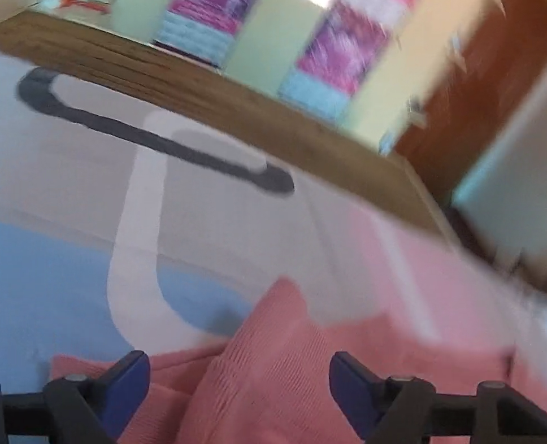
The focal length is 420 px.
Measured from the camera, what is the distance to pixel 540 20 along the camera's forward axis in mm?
2500

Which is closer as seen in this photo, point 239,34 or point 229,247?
point 229,247

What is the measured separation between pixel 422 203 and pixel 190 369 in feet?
5.795

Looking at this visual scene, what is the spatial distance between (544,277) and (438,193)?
4.146 ft

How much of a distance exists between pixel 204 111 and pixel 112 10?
1.097 m

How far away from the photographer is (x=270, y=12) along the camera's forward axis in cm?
204.6

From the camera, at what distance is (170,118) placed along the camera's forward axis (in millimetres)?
316

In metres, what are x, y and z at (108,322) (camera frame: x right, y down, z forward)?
(-0.065, 0.039, 0.154)

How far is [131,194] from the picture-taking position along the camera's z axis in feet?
0.730

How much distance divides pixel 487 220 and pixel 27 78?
3.456 meters

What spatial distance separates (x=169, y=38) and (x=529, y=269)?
2.557 m

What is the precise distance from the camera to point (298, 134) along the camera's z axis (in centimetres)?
161.0

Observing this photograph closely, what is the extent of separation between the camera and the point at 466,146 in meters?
3.157

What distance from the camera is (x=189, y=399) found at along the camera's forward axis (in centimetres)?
12.9

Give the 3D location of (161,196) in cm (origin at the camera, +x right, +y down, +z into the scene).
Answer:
(-6.4, -1.5, 23.5)

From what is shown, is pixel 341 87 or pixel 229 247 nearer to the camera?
pixel 229 247

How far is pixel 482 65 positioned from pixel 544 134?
2.414 feet

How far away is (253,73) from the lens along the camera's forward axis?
2.240m

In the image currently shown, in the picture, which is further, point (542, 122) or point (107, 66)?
point (542, 122)

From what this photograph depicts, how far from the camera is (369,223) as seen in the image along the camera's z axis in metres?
0.357

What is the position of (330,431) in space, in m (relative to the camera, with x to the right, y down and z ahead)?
(0.023, 0.078, 0.144)

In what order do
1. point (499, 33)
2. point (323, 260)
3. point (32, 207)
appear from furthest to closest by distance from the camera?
1. point (499, 33)
2. point (323, 260)
3. point (32, 207)

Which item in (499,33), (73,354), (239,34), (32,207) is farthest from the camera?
(499,33)
